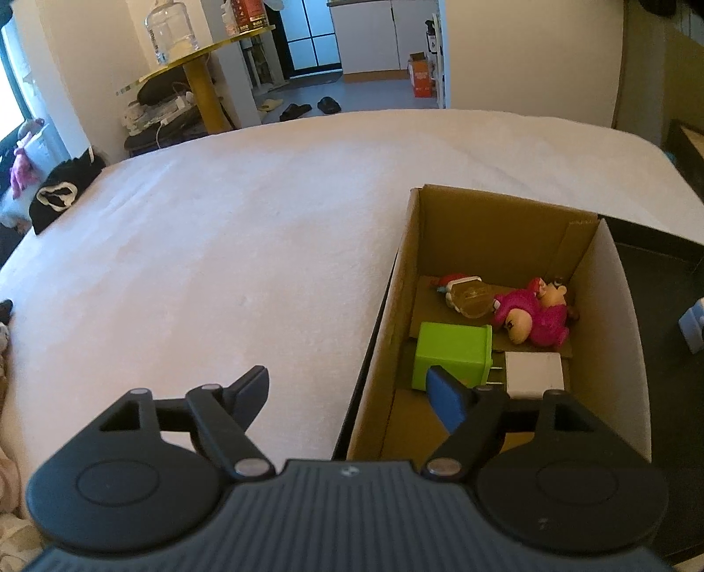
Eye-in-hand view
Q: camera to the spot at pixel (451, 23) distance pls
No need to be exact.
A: 1002 mm, roughly.
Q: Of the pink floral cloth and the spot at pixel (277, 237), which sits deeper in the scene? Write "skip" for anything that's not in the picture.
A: skip
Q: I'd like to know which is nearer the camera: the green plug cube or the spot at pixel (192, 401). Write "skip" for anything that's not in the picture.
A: Closer: the spot at pixel (192, 401)
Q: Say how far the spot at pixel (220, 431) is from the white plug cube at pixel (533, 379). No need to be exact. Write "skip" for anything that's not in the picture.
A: That's roughly 206 mm.
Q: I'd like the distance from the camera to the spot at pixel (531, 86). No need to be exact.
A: Depth: 1126 mm.
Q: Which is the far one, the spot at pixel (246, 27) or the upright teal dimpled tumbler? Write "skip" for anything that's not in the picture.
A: skip
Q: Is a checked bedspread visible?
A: nope
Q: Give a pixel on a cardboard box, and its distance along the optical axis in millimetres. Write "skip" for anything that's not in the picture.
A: (497, 220), 223 mm
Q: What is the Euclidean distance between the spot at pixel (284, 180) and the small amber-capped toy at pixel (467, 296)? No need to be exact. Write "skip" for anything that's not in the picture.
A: Estimated: 357 mm.
